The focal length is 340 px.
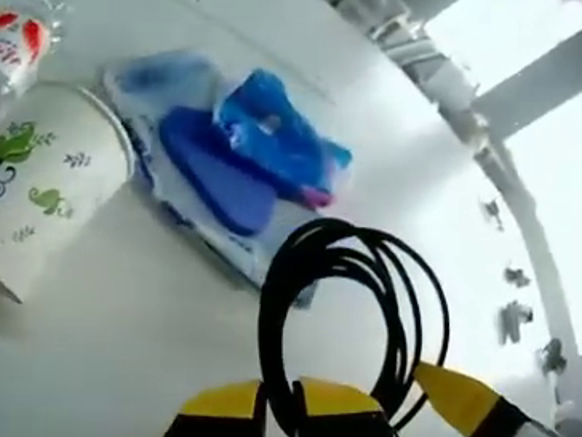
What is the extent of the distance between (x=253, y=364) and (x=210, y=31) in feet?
1.140

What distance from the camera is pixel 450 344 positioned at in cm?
38.6

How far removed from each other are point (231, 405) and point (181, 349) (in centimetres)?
9.2

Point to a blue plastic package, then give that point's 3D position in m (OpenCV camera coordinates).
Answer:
(277, 138), at (-0.011, -0.066, 0.277)

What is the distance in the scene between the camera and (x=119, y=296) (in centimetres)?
15.7

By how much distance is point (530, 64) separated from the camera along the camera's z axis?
7.606 ft

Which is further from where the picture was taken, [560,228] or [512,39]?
[512,39]

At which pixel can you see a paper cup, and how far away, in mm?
[32, 208], 97 mm

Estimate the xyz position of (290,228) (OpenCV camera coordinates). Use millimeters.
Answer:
(0, 7, 264)

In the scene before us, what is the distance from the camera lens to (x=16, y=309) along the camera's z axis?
0.116m

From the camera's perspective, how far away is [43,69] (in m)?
0.177

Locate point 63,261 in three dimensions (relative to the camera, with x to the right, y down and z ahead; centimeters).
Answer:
(-11.5, 2.1, 14.3)

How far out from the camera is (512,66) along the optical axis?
2501 mm

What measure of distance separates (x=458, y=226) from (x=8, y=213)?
69.1 cm

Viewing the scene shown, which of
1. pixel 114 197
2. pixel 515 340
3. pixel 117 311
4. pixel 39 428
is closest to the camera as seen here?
pixel 39 428

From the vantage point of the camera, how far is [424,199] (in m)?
0.541

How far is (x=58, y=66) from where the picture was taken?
0.187 metres

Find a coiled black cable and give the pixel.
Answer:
(352, 324)

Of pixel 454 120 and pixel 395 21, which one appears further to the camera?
pixel 395 21

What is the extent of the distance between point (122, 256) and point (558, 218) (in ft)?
8.485
